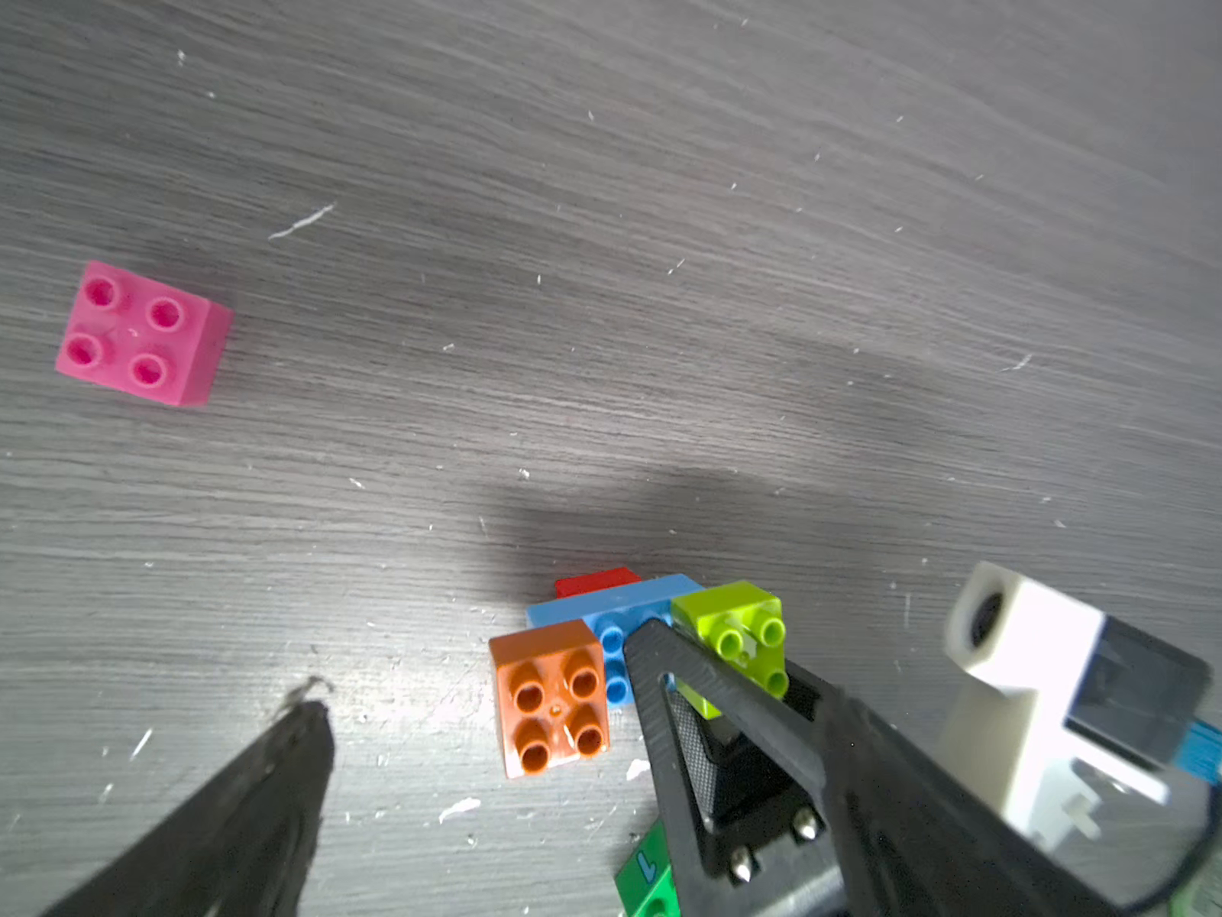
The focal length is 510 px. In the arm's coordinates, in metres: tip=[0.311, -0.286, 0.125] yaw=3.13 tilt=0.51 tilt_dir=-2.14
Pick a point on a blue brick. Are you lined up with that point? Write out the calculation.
Blue brick: at (619, 609)
Spot straight below the gripper: (487, 567)
Error right in the image ≈ 0.040 m
Error up in the image ≈ -0.007 m
Image right, in the arm's axes = (cos(yaw), sin(yaw)) = (cos(3.13), sin(3.13)) = (-1.000, 0.012)
Image up, in the arm's axes = (-sin(yaw), cos(yaw)) = (-0.012, -1.000)
Move = error right * image right + error up * image up = 0.040 * (-1.000, 0.012) + (-0.007) * (-0.012, -1.000) = (-0.040, 0.007) m
Goal = tip + move = (0.311, -0.286) + (-0.040, 0.007) = (0.271, -0.279) m
Distance to move = sqrt((-0.040)^2 + 0.007^2) = 0.041 m
Lined up (within 0.02 m)? 0.041 >= 0.02, so no
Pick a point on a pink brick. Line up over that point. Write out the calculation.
Pink brick: at (145, 332)
Spot straight below the gripper: (487, 567)
Error right in the image ≈ -0.103 m
Error up in the image ≈ 0.078 m
Image right, in the arm's axes = (cos(yaw), sin(yaw)) = (cos(3.13), sin(3.13)) = (-1.000, 0.012)
Image up, in the arm's axes = (-sin(yaw), cos(yaw)) = (-0.012, -1.000)
Move = error right * image right + error up * image up = -0.103 * (-1.000, 0.012) + 0.078 * (-0.012, -1.000) = (0.102, -0.079) m
Goal = tip + move = (0.311, -0.286) + (0.102, -0.079) = (0.413, -0.365) m
Distance to move = sqrt(0.102^2 + (-0.079)^2) = 0.129 m
Lined up before the move (within 0.02 m)? 0.129 >= 0.02, so no
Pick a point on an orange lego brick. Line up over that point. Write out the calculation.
Orange lego brick: at (547, 660)
Spot straight below the gripper: (487, 567)
Error right in the image ≈ 0.011 m
Error up in the image ≈ -0.014 m
Image right, in the arm's axes = (cos(yaw), sin(yaw)) = (cos(3.13), sin(3.13)) = (-1.000, 0.012)
Image up, in the arm's axes = (-sin(yaw), cos(yaw)) = (-0.012, -1.000)
Move = error right * image right + error up * image up = 0.011 * (-1.000, 0.012) + (-0.014) * (-0.012, -1.000) = (-0.011, 0.014) m
Goal = tip + move = (0.311, -0.286) + (-0.011, 0.014) = (0.300, -0.272) m
Distance to move = sqrt((-0.011)^2 + 0.014^2) = 0.018 m
Lined up before the move (within 0.02 m)? 0.018 < 0.02, so yes
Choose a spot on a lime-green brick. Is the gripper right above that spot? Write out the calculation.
Lime-green brick: at (731, 616)
Spot straight below the gripper: (487, 567)
Error right in the image ≈ 0.071 m
Error up in the image ≈ -0.006 m
Image right, in the arm's axes = (cos(yaw), sin(yaw)) = (cos(3.13), sin(3.13)) = (-1.000, 0.012)
Image up, in the arm's axes = (-sin(yaw), cos(yaw)) = (-0.012, -1.000)
Move = error right * image right + error up * image up = 0.071 * (-1.000, 0.012) + (-0.006) * (-0.012, -1.000) = (-0.071, 0.007) m
Goal = tip + move = (0.311, -0.286) + (-0.071, 0.007) = (0.240, -0.279) m
Distance to move = sqrt((-0.071)^2 + 0.007^2) = 0.071 m
Lined up (within 0.02 m)? 0.071 >= 0.02, so no
